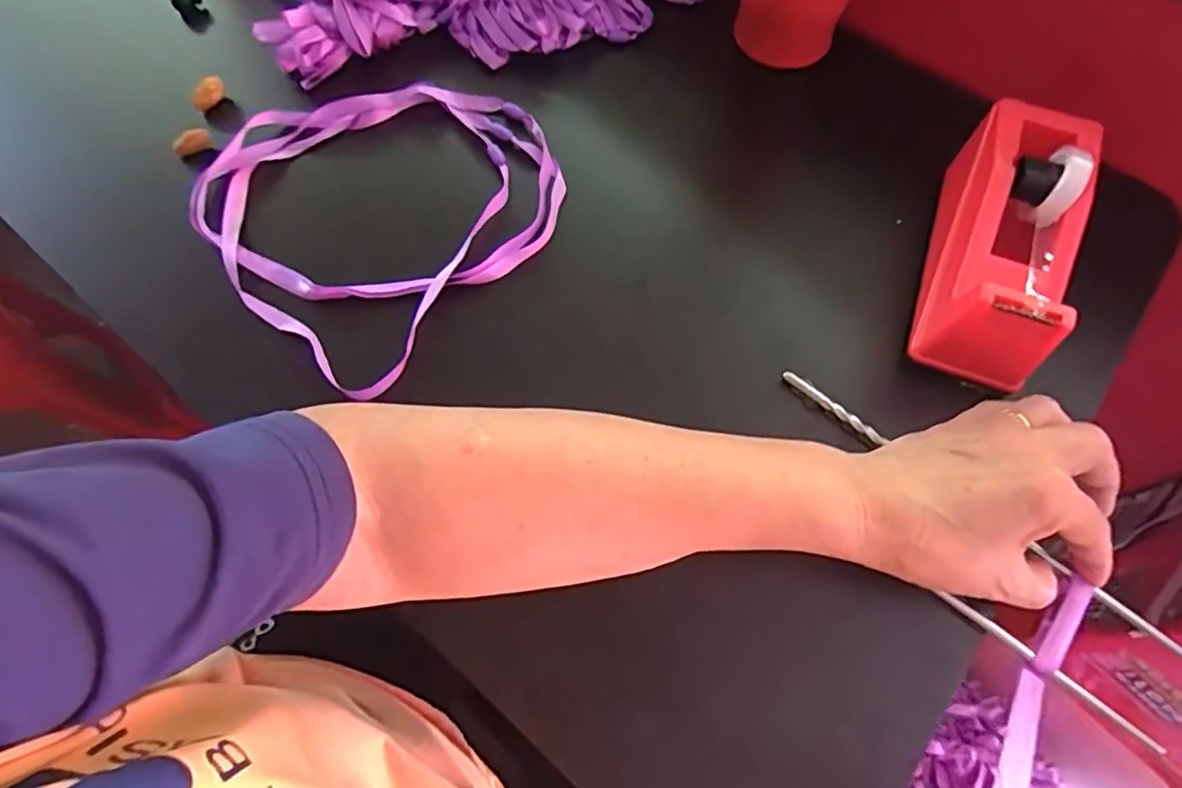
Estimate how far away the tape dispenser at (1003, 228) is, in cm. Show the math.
Edge pixels: (1044, 108), (983, 387)
Real size ≈ 15.6 cm
Size in pixels = √((1044 − 983)² + (387 − 108)²) = 286 px
Focal length ≈ 630 px
Depth = focal length × real size / size in pixels = 630 × 15.6 / 286 = 34.4 cm
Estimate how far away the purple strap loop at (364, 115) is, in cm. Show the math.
Edge pixels: (270, 327), (515, 103)
Real size ≈ 21.2 cm
Size in pixels = √((515 − 270)² + (327 − 103)²) = 332 px
Depth = focal length × real size / size in pixels = 630 × 21.2 / 332 = 40.2 cm
